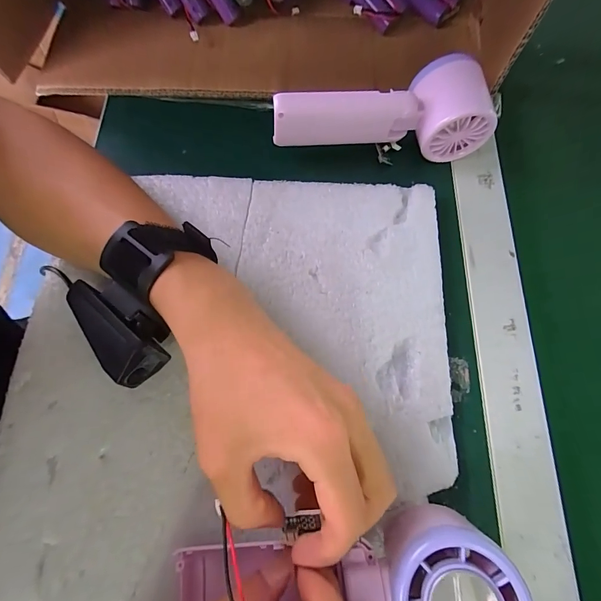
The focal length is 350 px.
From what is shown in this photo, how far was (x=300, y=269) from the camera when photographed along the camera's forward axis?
0.825ft

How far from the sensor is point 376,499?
167mm

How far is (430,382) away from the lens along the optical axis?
227 mm

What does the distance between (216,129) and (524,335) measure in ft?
1.03

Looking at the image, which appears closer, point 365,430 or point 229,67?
point 365,430

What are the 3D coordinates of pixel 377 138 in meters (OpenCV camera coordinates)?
(0.062, -0.129, 0.279)

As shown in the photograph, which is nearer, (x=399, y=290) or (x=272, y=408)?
(x=272, y=408)

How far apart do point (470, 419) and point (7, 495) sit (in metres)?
0.28

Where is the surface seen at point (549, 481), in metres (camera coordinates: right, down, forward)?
(0.157, 0.114, 0.220)

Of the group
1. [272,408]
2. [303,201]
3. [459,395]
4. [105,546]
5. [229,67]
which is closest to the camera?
[272,408]

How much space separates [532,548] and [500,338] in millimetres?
128

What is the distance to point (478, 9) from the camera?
0.35 meters

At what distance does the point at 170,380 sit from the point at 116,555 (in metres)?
0.10

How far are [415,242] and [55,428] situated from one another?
26.7 centimetres

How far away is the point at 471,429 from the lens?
9.02 inches

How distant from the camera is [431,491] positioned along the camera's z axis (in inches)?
8.19

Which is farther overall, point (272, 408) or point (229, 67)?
point (229, 67)

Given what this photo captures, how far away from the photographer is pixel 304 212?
0.27m

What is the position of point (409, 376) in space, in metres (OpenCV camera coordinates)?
(0.072, 0.050, 0.232)

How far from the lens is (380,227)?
26.0cm

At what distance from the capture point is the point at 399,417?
0.22 m

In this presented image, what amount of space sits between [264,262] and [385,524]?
0.593 feet

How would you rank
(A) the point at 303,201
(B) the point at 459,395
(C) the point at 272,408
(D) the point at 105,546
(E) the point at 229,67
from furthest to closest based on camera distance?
(E) the point at 229,67 > (A) the point at 303,201 > (B) the point at 459,395 > (D) the point at 105,546 > (C) the point at 272,408
